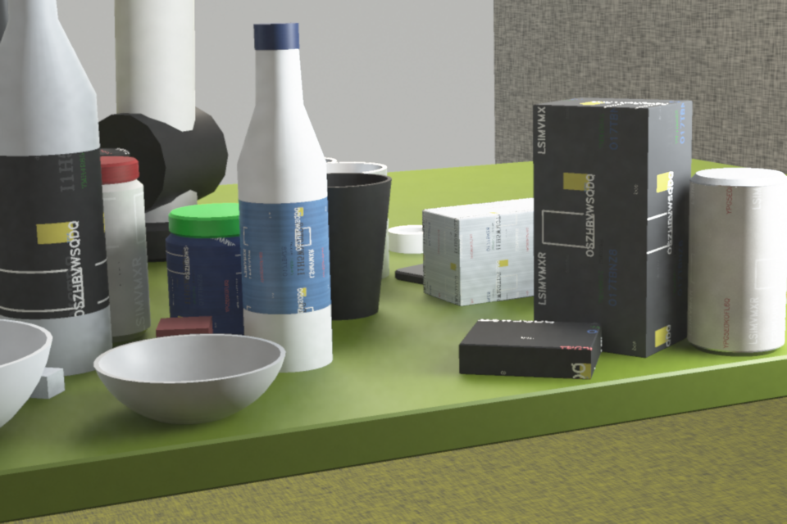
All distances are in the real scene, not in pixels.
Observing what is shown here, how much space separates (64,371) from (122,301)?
95 mm

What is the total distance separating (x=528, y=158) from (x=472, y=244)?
5.151 m

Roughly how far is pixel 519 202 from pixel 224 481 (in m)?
0.467

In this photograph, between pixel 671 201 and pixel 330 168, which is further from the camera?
pixel 330 168

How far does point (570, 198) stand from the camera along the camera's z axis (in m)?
0.960

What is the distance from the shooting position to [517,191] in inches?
69.11

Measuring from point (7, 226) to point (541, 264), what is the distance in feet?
1.204

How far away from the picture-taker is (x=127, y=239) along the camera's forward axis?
1014 millimetres

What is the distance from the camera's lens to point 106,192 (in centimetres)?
100.0

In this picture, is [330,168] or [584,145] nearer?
[584,145]

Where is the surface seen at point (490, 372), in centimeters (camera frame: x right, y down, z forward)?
(6.4, 7.2, 91.3)

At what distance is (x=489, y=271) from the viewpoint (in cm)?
112.4

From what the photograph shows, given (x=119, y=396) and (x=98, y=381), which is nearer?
(x=119, y=396)

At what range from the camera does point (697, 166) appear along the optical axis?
1.954 metres

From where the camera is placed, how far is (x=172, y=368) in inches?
34.95

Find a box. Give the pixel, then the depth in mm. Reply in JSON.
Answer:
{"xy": [531, 349], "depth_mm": 903}

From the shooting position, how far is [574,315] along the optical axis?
3.197 ft

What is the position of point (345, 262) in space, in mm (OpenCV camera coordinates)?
(-37, 0, 1065)
